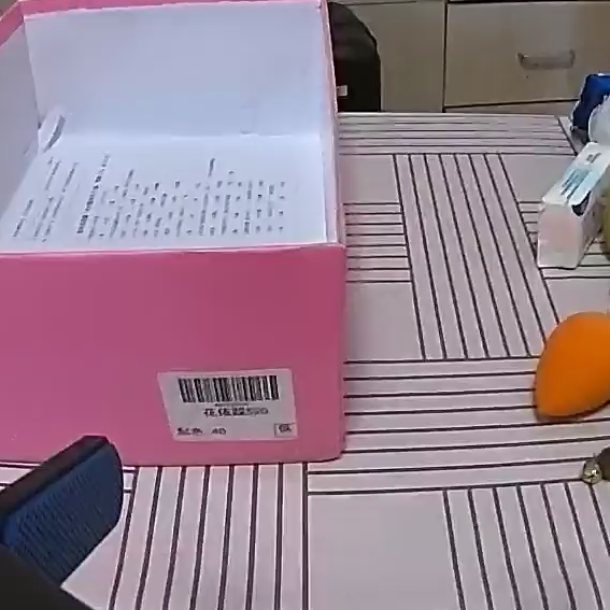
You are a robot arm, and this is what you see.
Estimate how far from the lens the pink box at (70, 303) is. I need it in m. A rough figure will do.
0.26 m
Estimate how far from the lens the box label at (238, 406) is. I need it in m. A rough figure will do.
0.30 m
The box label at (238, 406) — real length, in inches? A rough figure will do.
2 in
